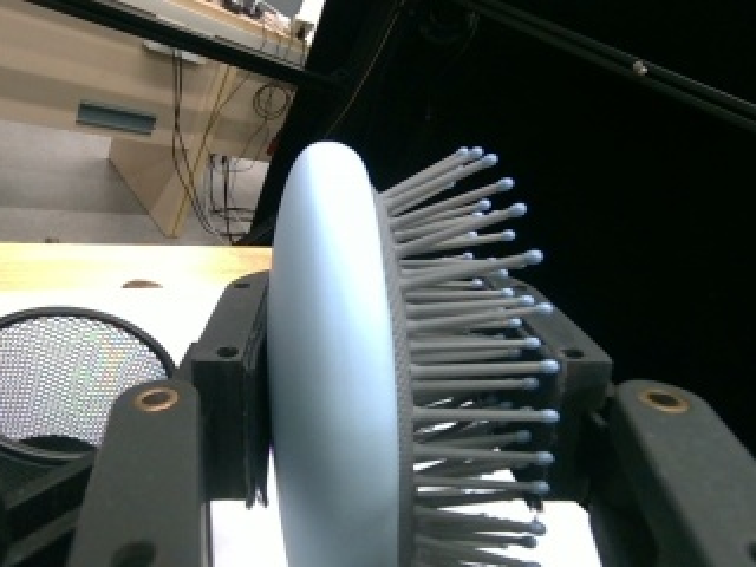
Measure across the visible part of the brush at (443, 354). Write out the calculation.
Actual size ≈ 4.4 cm
Opposite edges: (270, 354), (542, 354)
Size in the image = 542 - 270 = 272 px
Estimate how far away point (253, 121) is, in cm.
166.4
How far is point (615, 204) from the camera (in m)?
1.069
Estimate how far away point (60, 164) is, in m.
1.835
